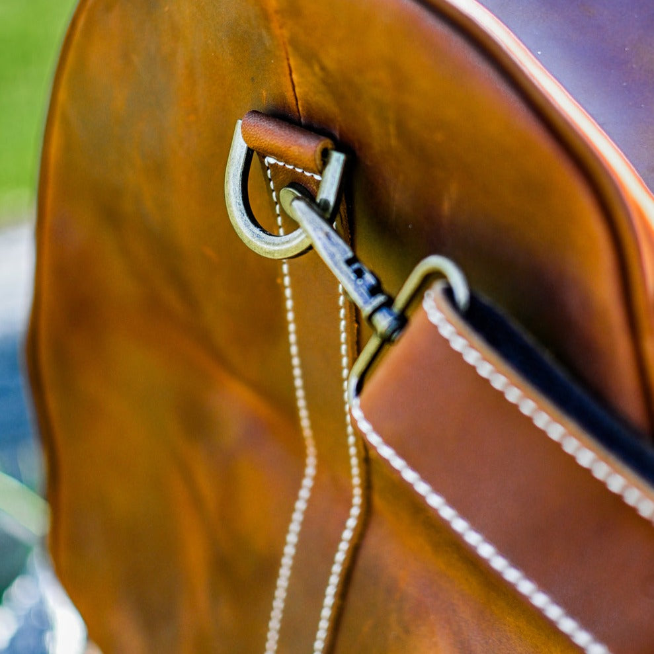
Distance of the metal d-ring @ (247, 215) from the lens in cm? Round it.
Answer: 37 cm
Distance of the d-ring hardware @ (401, 309) from the lens in cm? Round it.
Answer: 34 cm
Distance of the point at (160, 82) from the lens in cm? Round it.
Answer: 42 cm
Distance of the point at (512, 137) from the lens in cm? Round it.
Answer: 32 cm
Distance of the point at (535, 240) from the lens in cm? Round it.
Answer: 33 cm
Distance of the point at (81, 179) from the lens in cm? Round it.
Answer: 49 cm
Now find how far the d-ring hardware @ (401, 309) is from the metal d-ring @ (247, 215). (in cm) Round it.
Answer: 6 cm
